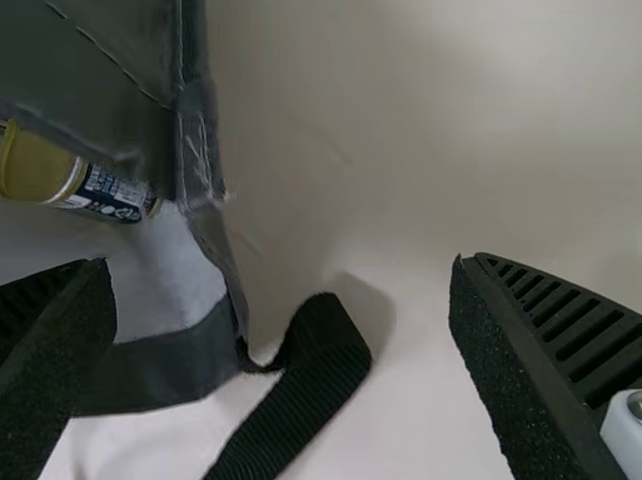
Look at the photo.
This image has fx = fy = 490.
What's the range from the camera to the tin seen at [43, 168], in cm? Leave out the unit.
20.3
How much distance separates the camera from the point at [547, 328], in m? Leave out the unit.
0.086
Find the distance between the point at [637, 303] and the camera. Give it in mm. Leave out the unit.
139
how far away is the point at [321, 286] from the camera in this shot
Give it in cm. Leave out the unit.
18.5
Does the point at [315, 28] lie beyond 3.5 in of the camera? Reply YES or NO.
YES
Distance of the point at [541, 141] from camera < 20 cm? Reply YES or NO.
YES
